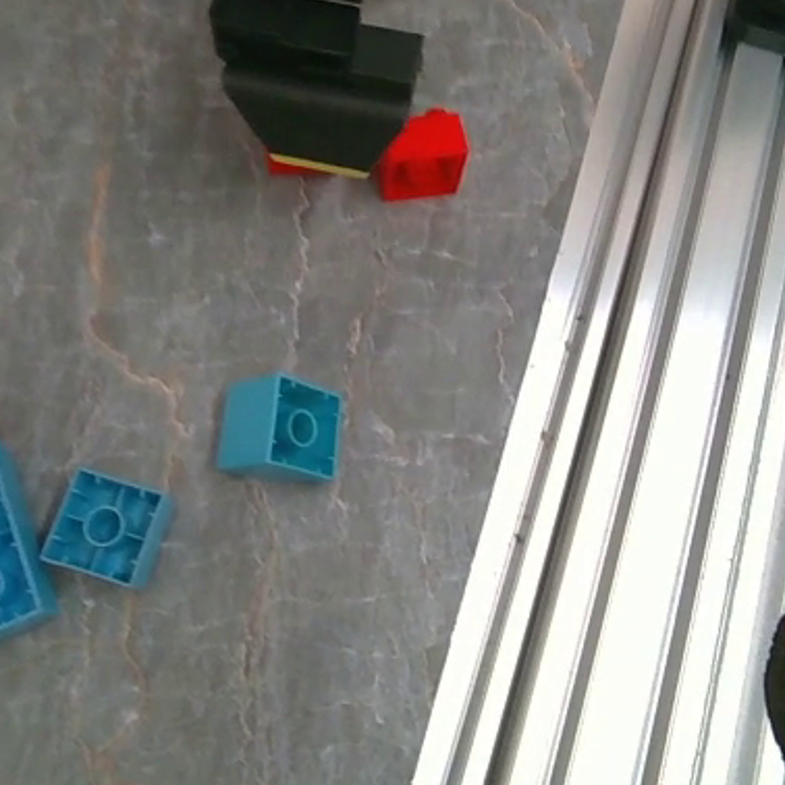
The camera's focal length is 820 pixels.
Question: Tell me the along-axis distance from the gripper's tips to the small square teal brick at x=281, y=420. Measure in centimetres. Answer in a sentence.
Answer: Moving straight along its axis, the tool tip reaches the level of the small square teal brick at x=281, y=420 after 17.2 centimetres.

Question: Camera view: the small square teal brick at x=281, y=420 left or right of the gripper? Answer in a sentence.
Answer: With the gripper as reference, the small square teal brick at x=281, y=420 sits to the left.

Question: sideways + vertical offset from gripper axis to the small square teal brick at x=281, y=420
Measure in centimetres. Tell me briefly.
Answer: Move the gripper 3.3 centimetres left and 7.8 centimetres down.

